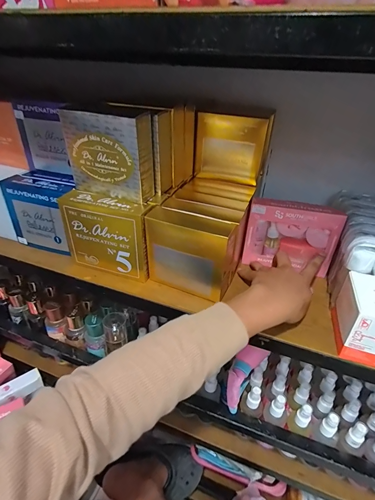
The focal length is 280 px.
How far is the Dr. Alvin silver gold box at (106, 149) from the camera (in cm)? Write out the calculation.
Edges: (109, 105), (109, 196)
Actual size ≈ 13.0 cm
Size in pixels = 196 − 105 = 91 px
Depth = focal length × actual size ÷ size in pixels = 280 × 13.0 ÷ 91 = 40.0 cm
